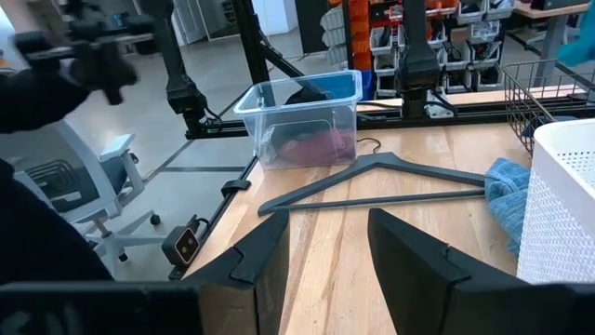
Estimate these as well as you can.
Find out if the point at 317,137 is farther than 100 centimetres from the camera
nope
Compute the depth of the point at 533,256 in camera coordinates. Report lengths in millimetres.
approximately 248 millimetres
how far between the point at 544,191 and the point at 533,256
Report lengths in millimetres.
approximately 69 millimetres
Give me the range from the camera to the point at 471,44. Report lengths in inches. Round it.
approximately 91 inches
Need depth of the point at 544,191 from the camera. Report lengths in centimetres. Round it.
approximately 21 centimetres
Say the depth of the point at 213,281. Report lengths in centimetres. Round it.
approximately 6 centimetres
